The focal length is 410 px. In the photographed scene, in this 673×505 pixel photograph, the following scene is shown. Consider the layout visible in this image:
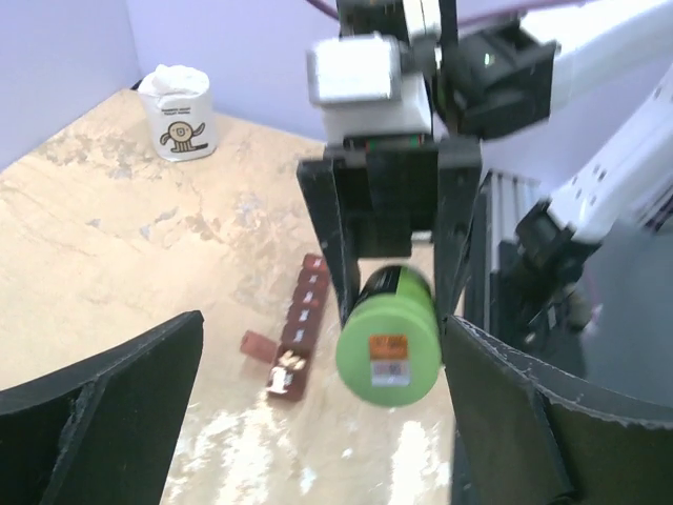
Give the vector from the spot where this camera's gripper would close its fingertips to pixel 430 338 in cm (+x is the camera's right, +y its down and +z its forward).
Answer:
(4.8, 1.3, 3.7)

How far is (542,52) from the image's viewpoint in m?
0.276

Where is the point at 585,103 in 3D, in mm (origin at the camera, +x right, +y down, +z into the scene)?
(397, -250, 665)

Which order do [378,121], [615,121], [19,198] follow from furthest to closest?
1. [615,121]
2. [19,198]
3. [378,121]

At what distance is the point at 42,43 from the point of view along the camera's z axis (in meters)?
0.605

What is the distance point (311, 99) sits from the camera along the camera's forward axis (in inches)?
7.30

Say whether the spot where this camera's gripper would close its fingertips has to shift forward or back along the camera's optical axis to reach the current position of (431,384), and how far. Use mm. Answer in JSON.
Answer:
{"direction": "forward", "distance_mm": 42}

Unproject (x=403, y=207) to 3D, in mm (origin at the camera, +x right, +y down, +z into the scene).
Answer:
(37, -29, 251)

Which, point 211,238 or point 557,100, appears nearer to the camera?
point 557,100

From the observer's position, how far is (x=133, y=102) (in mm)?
767

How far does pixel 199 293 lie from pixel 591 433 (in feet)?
1.643

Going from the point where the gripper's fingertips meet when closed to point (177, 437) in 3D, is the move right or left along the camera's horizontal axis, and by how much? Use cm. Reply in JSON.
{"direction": "left", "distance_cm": 4.3}

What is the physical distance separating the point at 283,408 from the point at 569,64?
39.9cm

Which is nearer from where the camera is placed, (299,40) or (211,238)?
(211,238)

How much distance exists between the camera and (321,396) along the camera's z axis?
450mm

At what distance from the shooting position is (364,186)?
252 millimetres

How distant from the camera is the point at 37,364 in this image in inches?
16.67

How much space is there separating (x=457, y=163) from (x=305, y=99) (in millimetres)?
635

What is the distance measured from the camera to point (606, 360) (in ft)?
1.741

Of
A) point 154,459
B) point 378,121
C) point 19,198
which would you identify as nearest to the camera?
point 154,459

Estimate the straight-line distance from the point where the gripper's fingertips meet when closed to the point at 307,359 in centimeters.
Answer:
32.7

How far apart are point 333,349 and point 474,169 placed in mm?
334

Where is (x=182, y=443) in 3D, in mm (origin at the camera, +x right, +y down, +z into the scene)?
(-157, 183, 396)

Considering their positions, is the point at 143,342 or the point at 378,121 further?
the point at 378,121

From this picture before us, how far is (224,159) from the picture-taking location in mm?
695

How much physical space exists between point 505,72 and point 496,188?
52.1 centimetres

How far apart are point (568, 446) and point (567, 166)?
79.8cm
